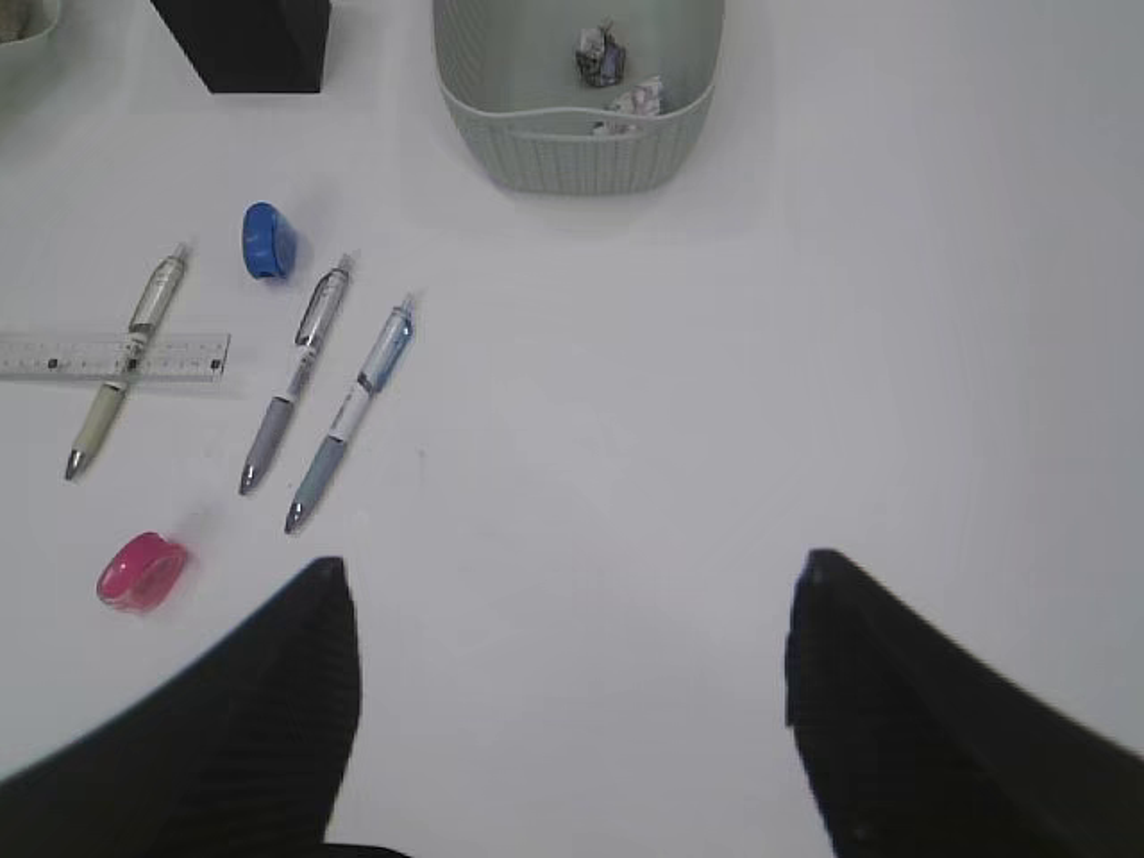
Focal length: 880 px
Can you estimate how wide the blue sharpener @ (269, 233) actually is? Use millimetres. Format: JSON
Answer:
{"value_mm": 32}
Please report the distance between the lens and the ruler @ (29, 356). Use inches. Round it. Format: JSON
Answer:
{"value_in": 20}
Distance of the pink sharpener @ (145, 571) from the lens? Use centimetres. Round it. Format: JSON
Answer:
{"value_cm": 44}
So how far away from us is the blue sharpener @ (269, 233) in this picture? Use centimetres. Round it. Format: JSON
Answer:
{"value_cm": 50}
